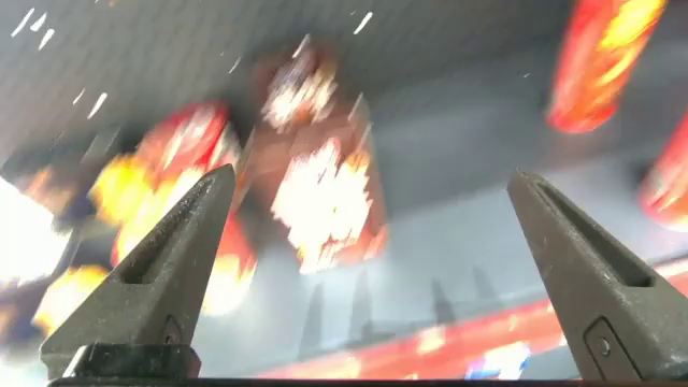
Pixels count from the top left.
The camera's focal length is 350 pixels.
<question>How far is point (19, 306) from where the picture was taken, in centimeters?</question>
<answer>~28.1 centimeters</answer>
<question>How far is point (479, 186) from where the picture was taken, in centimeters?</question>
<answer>~37.7 centimeters</answer>
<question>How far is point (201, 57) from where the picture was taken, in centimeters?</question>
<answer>~35.3 centimeters</answer>
